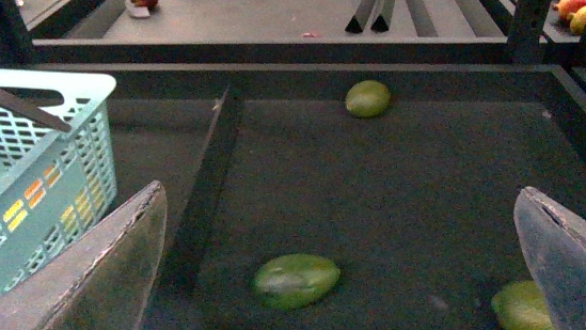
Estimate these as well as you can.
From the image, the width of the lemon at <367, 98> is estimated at 3.2 inches.
